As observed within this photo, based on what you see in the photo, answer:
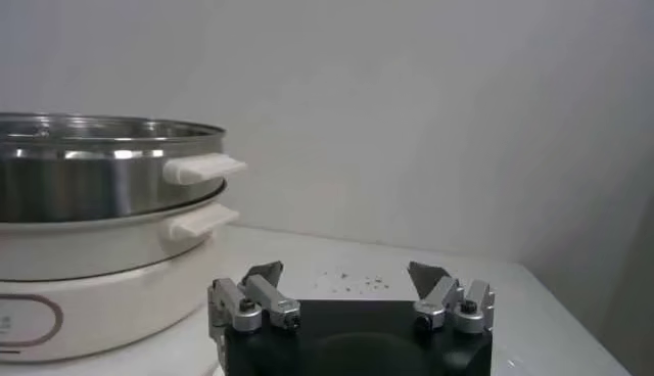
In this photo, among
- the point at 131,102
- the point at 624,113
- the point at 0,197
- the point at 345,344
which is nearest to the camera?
the point at 345,344

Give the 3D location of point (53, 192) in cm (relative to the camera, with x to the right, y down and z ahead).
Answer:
(-22.5, 0.3, 26.9)

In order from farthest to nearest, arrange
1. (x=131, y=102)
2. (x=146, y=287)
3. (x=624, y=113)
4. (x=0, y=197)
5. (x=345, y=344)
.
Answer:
(x=131, y=102) → (x=624, y=113) → (x=146, y=287) → (x=0, y=197) → (x=345, y=344)

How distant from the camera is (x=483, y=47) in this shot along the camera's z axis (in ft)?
1.851

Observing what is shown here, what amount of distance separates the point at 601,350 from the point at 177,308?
53.0cm

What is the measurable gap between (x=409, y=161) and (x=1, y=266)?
0.561 metres

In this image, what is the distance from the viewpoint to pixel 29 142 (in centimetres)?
26.4

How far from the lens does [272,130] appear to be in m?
0.668

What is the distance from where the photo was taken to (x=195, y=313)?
1.331 ft

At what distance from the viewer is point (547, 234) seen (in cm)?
61.3

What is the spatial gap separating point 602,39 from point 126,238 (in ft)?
2.366

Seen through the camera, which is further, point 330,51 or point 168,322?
point 330,51

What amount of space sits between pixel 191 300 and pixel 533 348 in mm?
428

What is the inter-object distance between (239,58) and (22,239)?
487 millimetres

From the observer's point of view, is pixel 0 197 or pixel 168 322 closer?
pixel 0 197

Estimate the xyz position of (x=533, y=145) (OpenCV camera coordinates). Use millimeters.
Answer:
(355, -77, 581)

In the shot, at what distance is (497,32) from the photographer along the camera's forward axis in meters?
0.555

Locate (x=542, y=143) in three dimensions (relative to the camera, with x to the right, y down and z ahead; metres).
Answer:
(0.368, -0.080, 0.578)

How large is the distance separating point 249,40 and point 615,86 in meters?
0.638

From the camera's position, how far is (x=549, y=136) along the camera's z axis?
1.881 feet

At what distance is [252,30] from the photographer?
0.636 meters

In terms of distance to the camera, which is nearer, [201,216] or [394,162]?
[201,216]

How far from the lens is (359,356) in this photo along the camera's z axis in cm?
12.8
